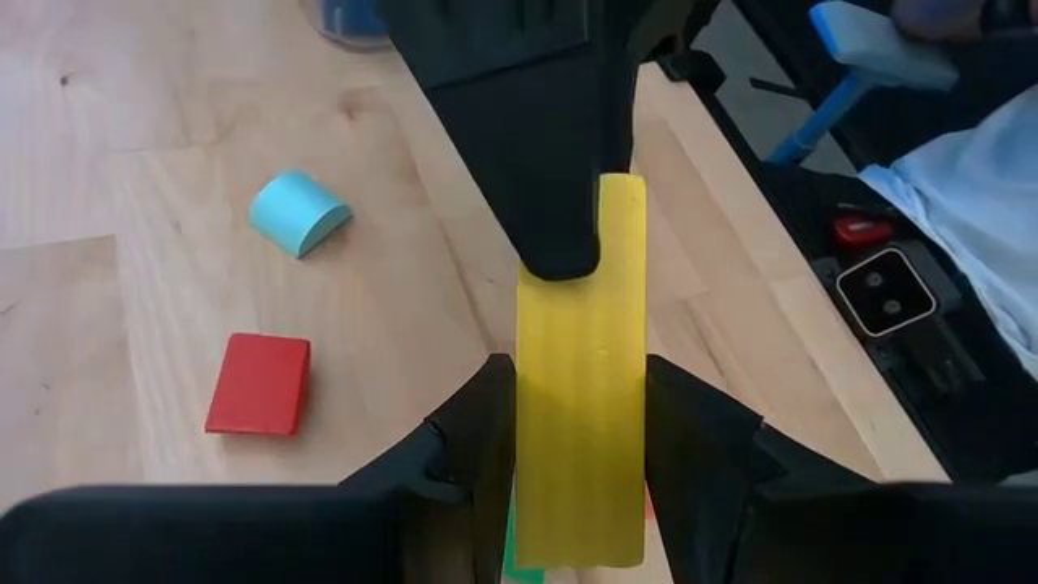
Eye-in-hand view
Q1. Please state where the yellow bar is relative to the camera as three numbers (x, y, z) in centimeters, using axes x right, y down, z forward.
A1. (1.0, 0.4, 9.3)

